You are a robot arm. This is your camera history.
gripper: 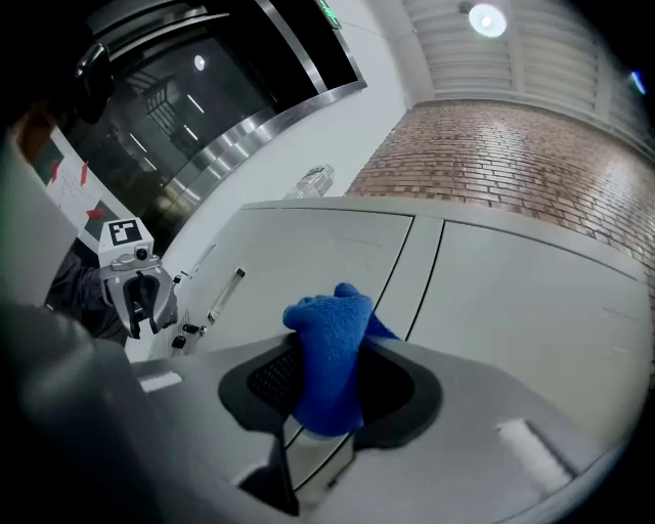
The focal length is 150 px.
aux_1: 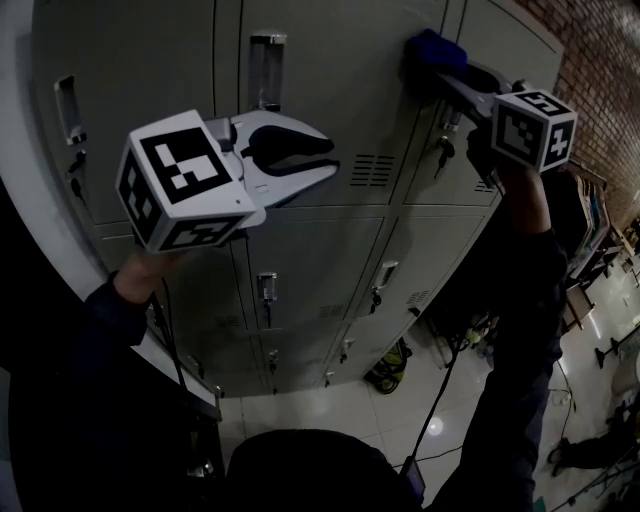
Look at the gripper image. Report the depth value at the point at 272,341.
3.2 in

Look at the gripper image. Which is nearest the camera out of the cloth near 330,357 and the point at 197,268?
The cloth near 330,357

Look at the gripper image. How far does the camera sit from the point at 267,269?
8.6 in

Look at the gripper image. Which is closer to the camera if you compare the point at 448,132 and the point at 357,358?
The point at 357,358

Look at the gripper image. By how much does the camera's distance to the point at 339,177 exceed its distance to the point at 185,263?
20.7 in

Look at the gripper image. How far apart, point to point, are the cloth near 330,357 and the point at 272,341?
1.4 in

